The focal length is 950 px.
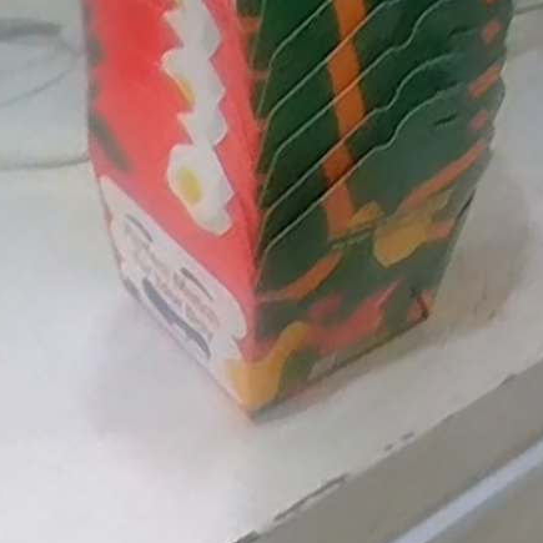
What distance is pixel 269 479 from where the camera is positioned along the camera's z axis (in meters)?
0.33

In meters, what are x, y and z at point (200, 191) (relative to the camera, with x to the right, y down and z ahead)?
(-0.021, -0.024, 0.288)

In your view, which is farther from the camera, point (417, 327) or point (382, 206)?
point (417, 327)

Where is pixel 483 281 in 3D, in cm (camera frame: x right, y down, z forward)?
(9.1, 0.4, 40.6)

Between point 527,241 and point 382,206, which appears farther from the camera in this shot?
point 527,241

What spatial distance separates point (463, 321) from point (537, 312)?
3.7 cm

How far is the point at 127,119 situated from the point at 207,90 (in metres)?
0.05

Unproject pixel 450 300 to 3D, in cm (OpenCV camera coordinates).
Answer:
(7.4, 1.2, 39.3)

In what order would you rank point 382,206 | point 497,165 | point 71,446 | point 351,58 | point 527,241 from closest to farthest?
point 351,58
point 382,206
point 71,446
point 527,241
point 497,165

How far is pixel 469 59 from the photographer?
0.28 meters

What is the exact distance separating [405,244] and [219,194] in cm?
7.1

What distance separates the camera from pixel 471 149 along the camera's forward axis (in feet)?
0.99

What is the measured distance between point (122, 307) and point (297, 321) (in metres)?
0.09

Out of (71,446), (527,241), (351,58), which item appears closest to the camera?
(351,58)

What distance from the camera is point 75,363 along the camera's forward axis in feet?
1.18

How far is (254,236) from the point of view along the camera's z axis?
27.8cm

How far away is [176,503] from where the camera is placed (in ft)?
1.05

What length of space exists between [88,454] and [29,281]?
0.289 ft

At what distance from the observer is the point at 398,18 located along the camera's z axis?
0.26 metres

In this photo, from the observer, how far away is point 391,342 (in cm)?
36.8

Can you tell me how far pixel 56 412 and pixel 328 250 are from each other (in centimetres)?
12.0

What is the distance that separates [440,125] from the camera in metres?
0.28
